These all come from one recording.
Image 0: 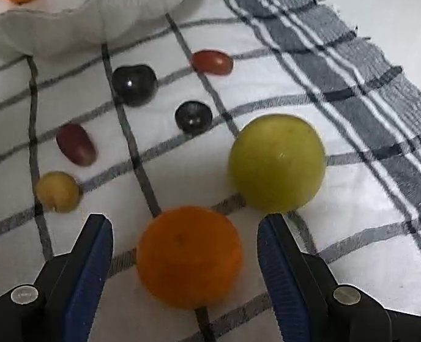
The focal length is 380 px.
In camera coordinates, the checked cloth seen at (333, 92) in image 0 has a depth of 24.0 cm.
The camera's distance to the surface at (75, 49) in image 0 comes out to 26.9 cm.
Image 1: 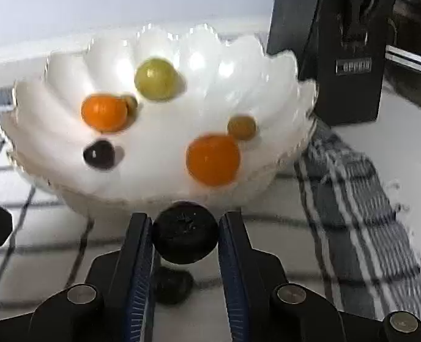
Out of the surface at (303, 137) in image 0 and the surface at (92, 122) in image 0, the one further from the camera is the surface at (92, 122) in image 0.
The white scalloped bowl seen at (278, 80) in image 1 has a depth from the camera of 36.2 cm.
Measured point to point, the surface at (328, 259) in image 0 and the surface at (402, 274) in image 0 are 4.0 cm apart.
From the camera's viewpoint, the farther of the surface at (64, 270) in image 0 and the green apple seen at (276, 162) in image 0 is the green apple seen at (276, 162) in image 0.
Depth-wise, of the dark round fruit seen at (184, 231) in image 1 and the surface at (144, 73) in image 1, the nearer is the dark round fruit seen at (184, 231) in image 1.
